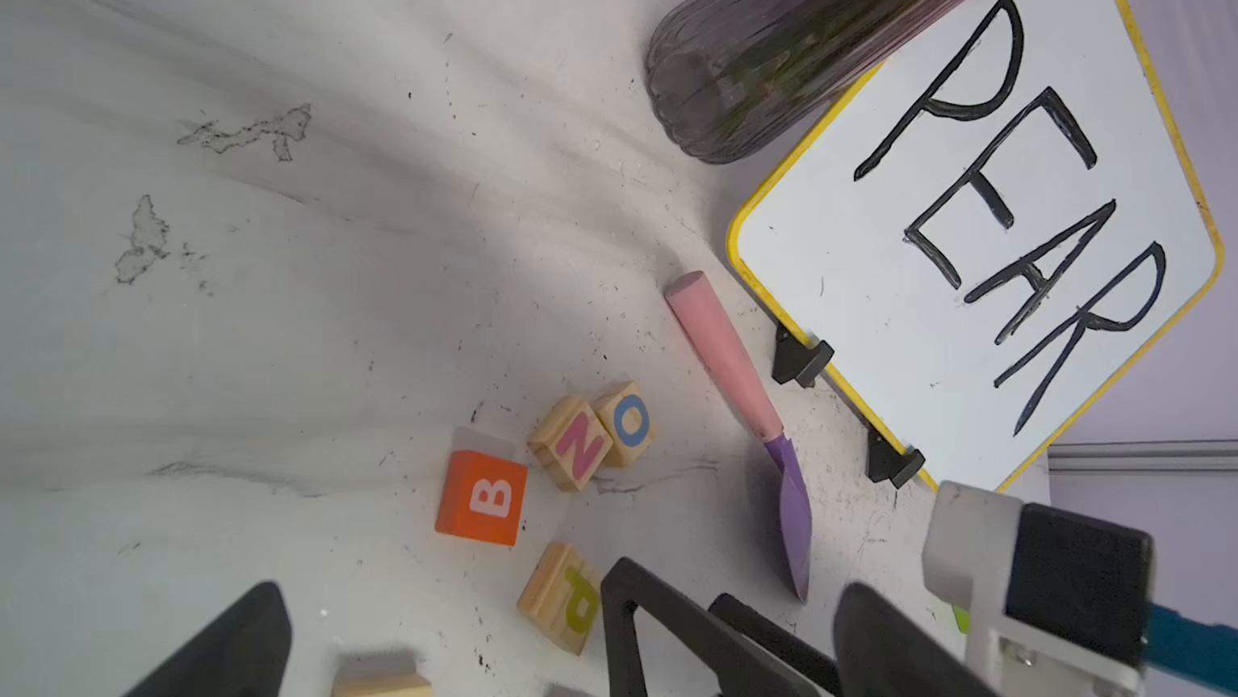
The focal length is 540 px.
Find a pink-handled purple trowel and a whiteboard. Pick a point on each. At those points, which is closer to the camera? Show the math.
Pink-handled purple trowel: pixel (691, 298), depth ≈ 31.0 cm
Whiteboard: pixel (906, 264), depth ≈ 36.9 cm
Comparison: 31.0 < 36.9
Closer: pink-handled purple trowel
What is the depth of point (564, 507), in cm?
25.3
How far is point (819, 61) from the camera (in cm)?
30.2
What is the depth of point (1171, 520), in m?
0.679
